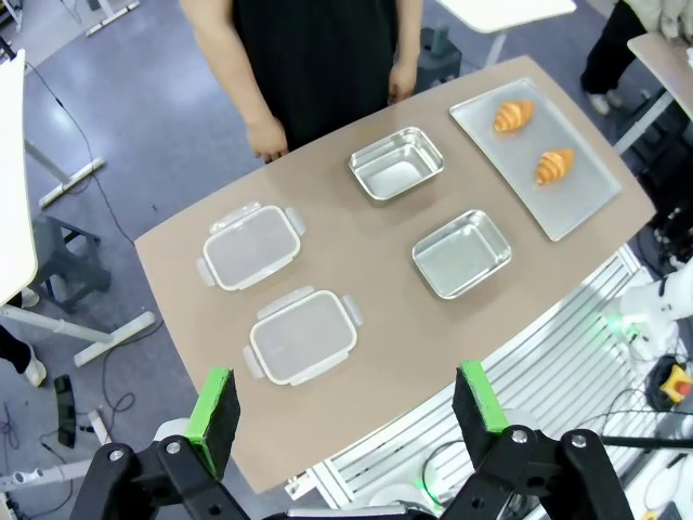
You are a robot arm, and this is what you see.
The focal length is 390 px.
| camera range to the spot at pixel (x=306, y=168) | 852 mm |
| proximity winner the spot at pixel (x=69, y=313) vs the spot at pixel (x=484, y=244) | the spot at pixel (x=484, y=244) |
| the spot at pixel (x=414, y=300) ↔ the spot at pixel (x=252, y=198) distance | 404 mm |
